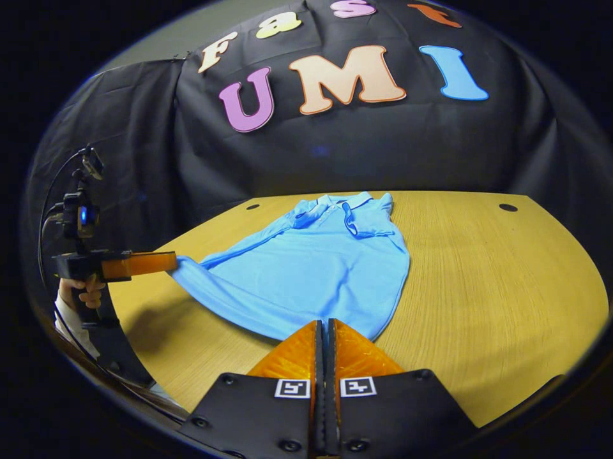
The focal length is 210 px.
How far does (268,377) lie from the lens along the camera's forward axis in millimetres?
72

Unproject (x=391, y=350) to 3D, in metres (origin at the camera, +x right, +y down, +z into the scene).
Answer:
(0.076, 0.128, 0.148)

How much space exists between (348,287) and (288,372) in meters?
0.187

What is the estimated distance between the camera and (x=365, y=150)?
605 millimetres

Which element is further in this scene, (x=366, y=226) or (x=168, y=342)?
(x=366, y=226)

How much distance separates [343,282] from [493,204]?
489 mm

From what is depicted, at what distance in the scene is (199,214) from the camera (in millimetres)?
1034

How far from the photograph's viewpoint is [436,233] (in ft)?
1.068

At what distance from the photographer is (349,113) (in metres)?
0.558

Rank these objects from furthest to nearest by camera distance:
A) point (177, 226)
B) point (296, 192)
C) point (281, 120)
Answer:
point (177, 226), point (296, 192), point (281, 120)

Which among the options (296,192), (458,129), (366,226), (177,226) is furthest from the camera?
(177,226)

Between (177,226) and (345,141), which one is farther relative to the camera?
(177,226)

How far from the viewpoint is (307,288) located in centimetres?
26.8

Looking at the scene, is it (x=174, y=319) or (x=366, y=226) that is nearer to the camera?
(x=174, y=319)

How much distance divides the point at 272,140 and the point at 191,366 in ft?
2.590

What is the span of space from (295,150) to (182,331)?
701mm

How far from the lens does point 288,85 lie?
1.856 ft

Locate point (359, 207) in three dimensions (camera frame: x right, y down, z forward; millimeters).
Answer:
(140, -67, 534)

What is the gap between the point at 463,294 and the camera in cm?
17.8

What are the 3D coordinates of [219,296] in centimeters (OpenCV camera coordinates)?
(-10.4, 8.8, 21.5)

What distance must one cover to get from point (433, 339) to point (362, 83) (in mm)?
742

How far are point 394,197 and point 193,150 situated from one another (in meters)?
0.984

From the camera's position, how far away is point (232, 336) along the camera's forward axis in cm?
20.4
